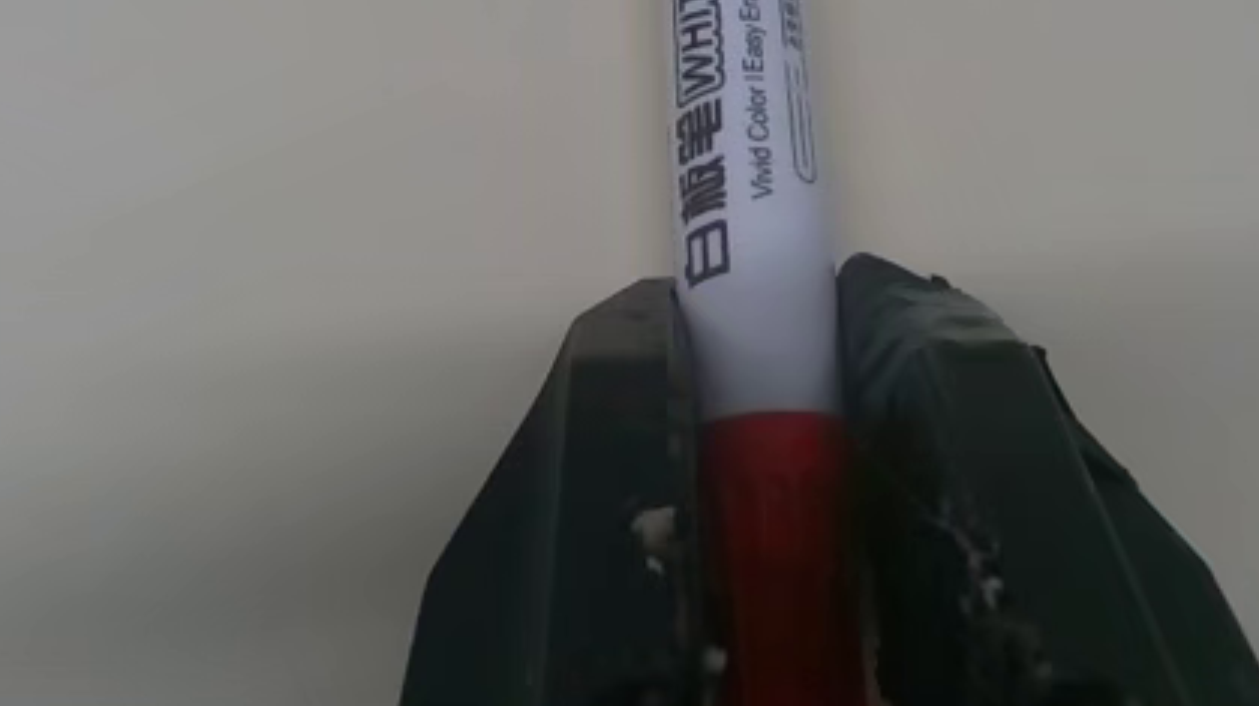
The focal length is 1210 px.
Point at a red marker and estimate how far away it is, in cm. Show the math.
Location: (749, 202)
Opposite edges: (678, 265), (834, 254)
Span in the image = √((834 − 678)² + (265 − 254)²) = 156 px
True span ≈ 1.3 cm
Distance from the camera = focal length × true span / span in the image = 1210 × 1.3 / 156 = 10.1 cm
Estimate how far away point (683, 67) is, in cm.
10.7
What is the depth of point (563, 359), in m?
0.08
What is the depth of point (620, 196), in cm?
11.5
